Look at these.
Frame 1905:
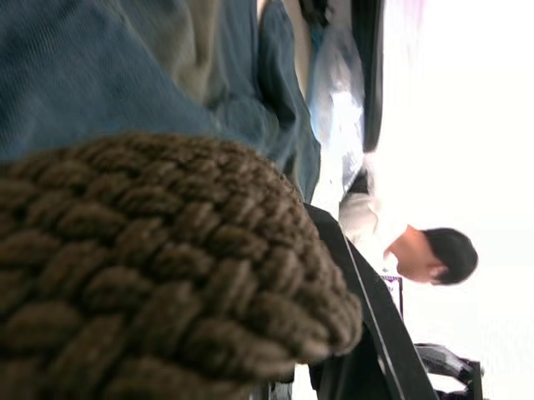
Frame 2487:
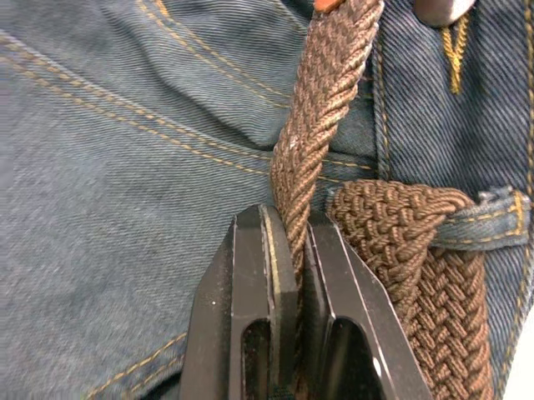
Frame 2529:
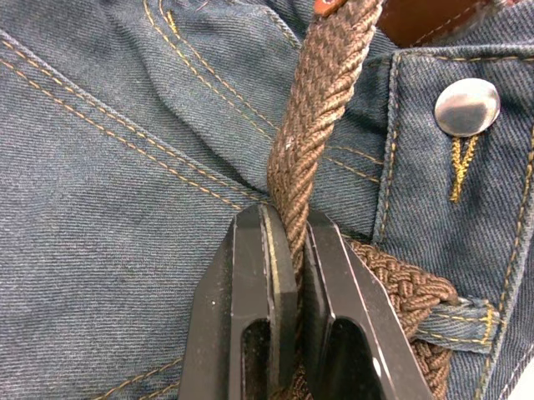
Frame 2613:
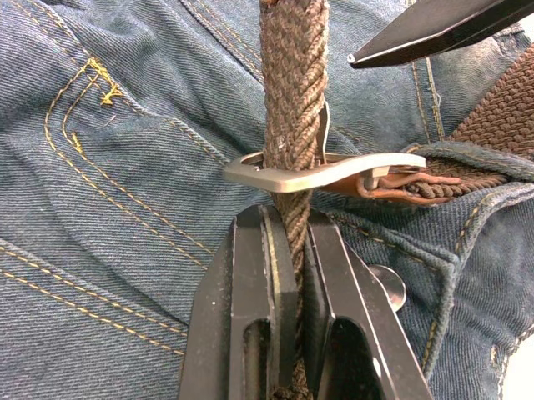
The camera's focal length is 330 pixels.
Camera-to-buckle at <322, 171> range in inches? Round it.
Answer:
The buckle at <322, 171> appears at a camera distance of 3 inches.
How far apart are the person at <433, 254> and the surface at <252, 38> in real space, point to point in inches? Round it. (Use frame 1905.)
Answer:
The distance from the person at <433, 254> to the surface at <252, 38> is 36 inches.
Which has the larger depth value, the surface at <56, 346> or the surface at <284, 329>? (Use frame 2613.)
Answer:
Depth comparison of the surface at <56, 346> and the surface at <284, 329>: the farther is the surface at <56, 346>.
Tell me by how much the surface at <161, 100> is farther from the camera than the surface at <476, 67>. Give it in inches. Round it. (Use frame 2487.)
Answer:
Subtracting the depth of the surface at <476, 67> from that of the surface at <161, 100> gives 1 inch.
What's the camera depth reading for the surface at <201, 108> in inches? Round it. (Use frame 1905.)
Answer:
Relative to the camera, the surface at <201, 108> sits at a depth of 8 inches.
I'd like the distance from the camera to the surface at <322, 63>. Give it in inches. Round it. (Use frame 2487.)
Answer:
The picture puts the surface at <322, 63> at a depth of 3 inches.
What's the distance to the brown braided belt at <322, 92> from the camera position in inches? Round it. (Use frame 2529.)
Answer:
The distance from the camera to the brown braided belt at <322, 92> comes out to 3 inches.
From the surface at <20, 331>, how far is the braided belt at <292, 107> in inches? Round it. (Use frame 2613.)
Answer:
The distance of the surface at <20, 331> from the braided belt at <292, 107> is about 4 inches.
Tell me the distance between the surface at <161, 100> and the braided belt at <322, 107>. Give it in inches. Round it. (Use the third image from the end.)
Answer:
The surface at <161, 100> and the braided belt at <322, 107> sit about 2 inches from each other.
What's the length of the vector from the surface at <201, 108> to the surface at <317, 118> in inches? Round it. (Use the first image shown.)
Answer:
The distance separating the surface at <201, 108> and the surface at <317, 118> is roughly 11 inches.
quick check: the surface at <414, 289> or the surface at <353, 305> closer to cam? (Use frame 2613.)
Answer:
Looking at the surface at <414, 289> and the surface at <353, 305>, what sits nearer the lens is the surface at <353, 305>.
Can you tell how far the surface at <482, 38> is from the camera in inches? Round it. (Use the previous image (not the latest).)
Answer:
The camera is separated from the surface at <482, 38> by 3 inches.
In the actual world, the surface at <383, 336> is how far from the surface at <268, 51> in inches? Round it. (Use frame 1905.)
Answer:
The straight-line distance between the surface at <383, 336> and the surface at <268, 51> is 12 inches.
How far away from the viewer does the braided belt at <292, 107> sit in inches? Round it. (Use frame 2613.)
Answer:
The camera is separated from the braided belt at <292, 107> by 3 inches.
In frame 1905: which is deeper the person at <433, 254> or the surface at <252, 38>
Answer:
Of the person at <433, 254> and the surface at <252, 38>, the more distant from the viewpoint is the person at <433, 254>.
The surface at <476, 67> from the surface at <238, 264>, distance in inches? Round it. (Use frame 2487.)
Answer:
Straight-line distance, the surface at <476, 67> to the surface at <238, 264>: 3 inches.
